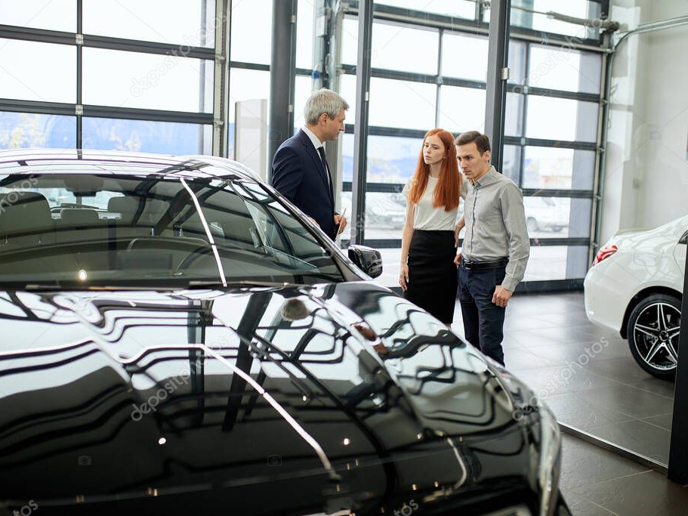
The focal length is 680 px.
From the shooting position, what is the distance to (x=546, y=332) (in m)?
3.95

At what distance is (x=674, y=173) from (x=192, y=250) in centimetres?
214

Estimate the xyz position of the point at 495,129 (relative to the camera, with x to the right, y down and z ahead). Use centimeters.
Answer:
(93, -79, 420)

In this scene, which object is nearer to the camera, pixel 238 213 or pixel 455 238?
pixel 238 213

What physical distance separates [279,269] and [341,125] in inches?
66.4

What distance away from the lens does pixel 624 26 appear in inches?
129

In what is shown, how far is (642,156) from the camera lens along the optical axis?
3.15m

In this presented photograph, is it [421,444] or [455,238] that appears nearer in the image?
[421,444]

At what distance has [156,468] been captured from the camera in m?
1.14

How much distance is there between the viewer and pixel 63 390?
1304mm

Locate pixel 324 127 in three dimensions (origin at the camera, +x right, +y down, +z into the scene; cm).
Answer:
(-10, -69, 357)

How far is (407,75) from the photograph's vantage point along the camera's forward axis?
18.6 feet

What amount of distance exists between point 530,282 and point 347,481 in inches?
119

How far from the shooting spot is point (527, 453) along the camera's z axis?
1.38 metres

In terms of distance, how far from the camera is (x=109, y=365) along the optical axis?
141cm

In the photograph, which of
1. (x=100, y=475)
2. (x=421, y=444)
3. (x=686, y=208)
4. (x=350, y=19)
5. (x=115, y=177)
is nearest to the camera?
(x=100, y=475)

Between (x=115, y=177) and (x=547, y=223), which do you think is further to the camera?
(x=547, y=223)

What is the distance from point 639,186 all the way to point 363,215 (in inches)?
125

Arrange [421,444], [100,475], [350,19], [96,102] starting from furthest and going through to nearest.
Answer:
[96,102]
[350,19]
[421,444]
[100,475]

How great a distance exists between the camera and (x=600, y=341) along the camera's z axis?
11.8 feet

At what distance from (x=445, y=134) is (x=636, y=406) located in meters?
1.63

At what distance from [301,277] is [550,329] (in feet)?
7.30

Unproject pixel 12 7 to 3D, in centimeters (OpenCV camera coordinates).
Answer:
(-344, -260, 699)
